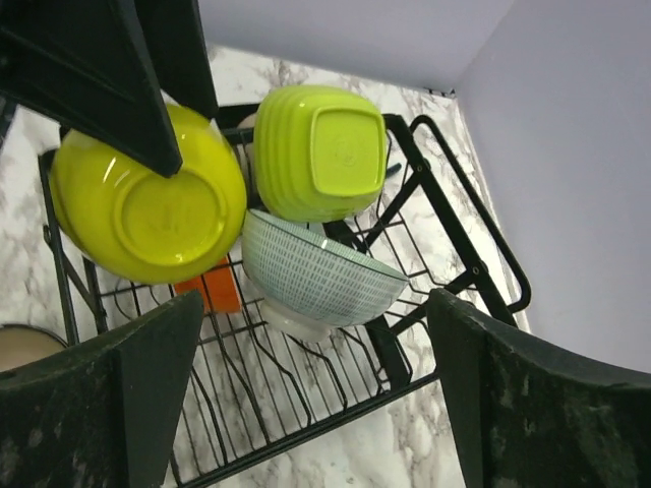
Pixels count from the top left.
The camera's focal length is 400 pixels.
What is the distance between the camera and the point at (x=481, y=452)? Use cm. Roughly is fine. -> 10
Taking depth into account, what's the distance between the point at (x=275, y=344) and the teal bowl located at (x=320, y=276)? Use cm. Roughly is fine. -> 29
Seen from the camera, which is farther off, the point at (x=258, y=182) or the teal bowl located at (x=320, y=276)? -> point at (x=258, y=182)
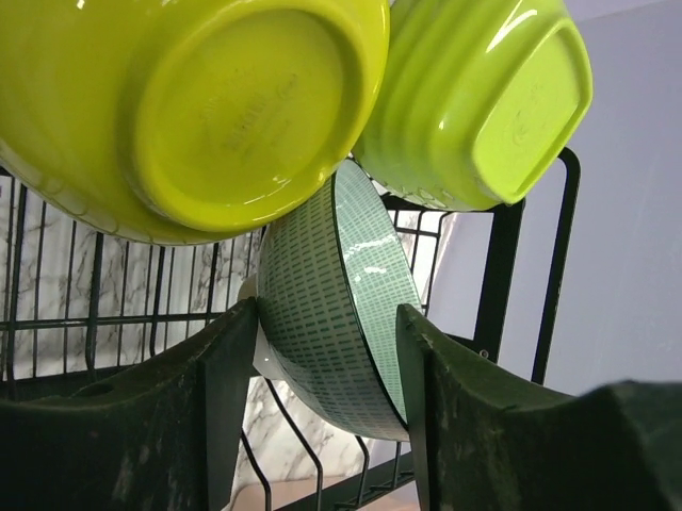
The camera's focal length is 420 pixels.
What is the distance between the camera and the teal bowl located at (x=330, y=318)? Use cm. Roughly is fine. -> 12
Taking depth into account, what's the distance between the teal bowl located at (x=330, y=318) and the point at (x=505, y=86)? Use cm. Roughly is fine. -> 10
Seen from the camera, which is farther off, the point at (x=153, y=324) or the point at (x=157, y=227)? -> point at (x=153, y=324)
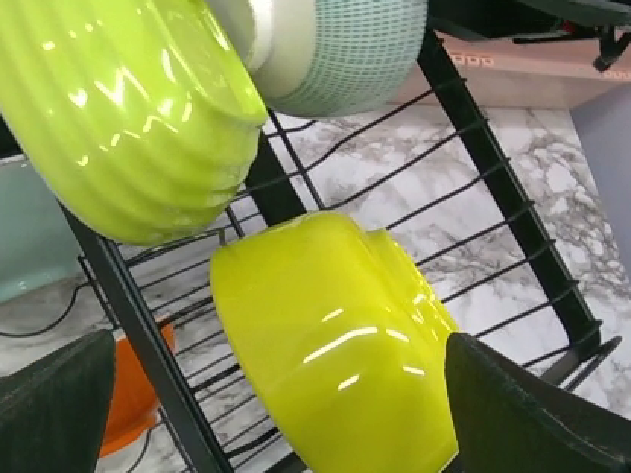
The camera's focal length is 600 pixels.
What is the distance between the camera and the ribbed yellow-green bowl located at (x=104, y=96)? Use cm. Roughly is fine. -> 17
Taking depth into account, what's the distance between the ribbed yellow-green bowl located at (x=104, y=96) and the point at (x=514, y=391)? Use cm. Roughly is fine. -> 13
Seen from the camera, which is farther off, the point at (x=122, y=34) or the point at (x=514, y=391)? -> point at (x=122, y=34)
